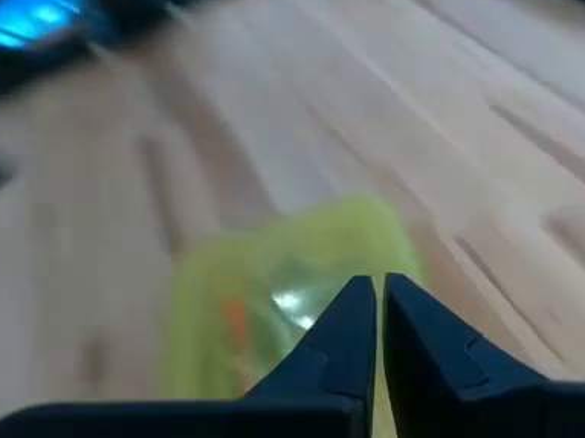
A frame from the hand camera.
From the viewpoint of this photo, point [367, 148] is 0.368 m away.
Depth-wise, of point [349, 182] and point [211, 55], the nearer is point [349, 182].
Looking at point [19, 63] and point [2, 200], what sits nearer the lens is point [2, 200].
Relative to the camera, point [353, 365] sits at a depth of 0.065 m.
Point [437, 66] lies at roughly 0.403 m from the camera.
Taking depth into account, point [437, 66] and point [349, 182] are 0.139 m apart.
